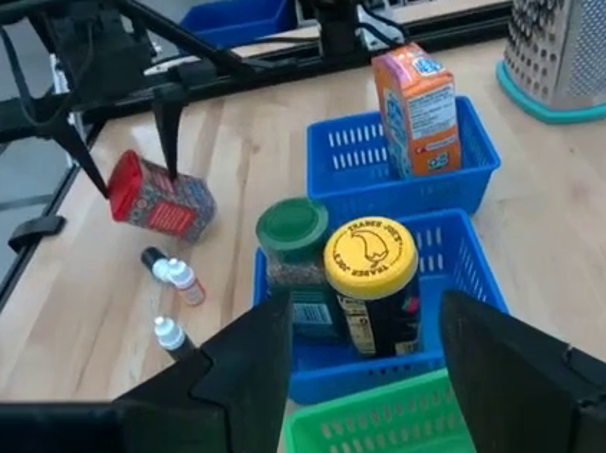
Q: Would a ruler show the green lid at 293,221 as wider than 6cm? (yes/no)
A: No.
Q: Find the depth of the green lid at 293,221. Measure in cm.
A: 27.7
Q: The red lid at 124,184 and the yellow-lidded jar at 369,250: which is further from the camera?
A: red lid
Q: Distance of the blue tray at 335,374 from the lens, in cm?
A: 25.8
